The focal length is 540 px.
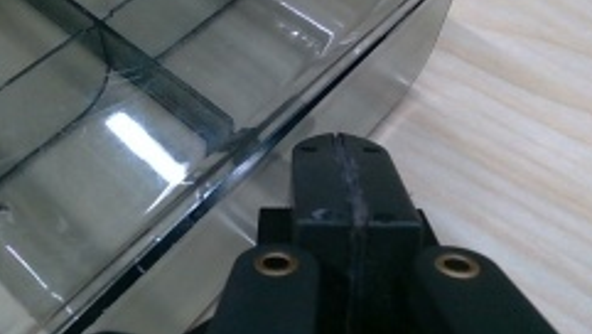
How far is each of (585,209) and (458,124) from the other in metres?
0.038

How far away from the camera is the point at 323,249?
73mm

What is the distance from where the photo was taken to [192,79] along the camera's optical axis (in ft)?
0.484

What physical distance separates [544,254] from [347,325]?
77mm

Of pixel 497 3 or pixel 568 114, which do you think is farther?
pixel 497 3

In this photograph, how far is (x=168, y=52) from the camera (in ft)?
0.521

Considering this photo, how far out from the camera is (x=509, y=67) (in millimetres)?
161

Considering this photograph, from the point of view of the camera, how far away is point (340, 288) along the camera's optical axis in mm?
74

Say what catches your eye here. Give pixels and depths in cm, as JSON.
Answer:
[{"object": "box", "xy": [131, 28], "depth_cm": 16.5}]

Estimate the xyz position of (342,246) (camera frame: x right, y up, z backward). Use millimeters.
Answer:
(6, -11, -73)

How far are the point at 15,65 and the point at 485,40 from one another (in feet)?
0.469

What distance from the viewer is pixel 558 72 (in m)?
0.161

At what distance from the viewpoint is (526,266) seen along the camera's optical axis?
0.130 meters

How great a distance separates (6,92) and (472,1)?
147 millimetres

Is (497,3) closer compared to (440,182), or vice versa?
(440,182)

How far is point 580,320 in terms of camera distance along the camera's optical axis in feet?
0.407

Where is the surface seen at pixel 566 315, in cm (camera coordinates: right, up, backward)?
(6.1, -3.4, -12.4)
